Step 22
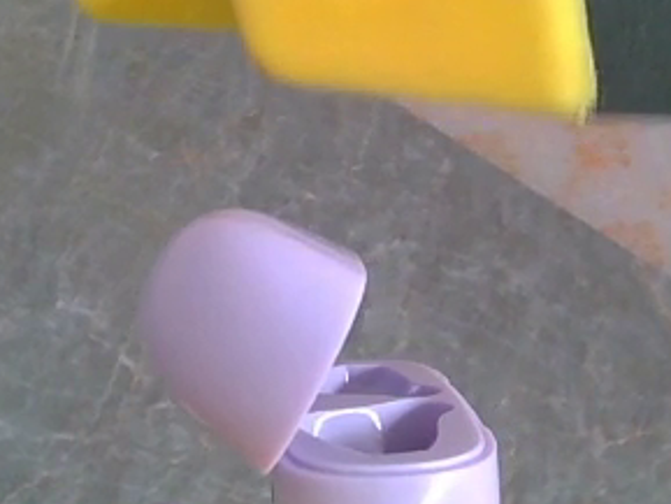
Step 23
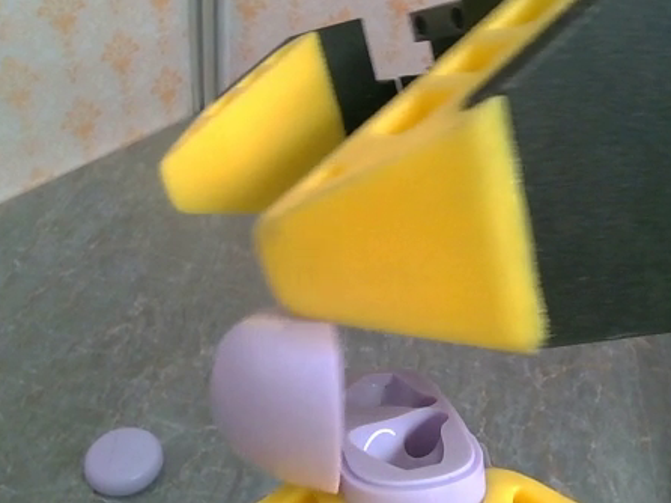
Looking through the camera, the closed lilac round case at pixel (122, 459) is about 40 cm away.
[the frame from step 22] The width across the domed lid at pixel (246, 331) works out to 2 cm.
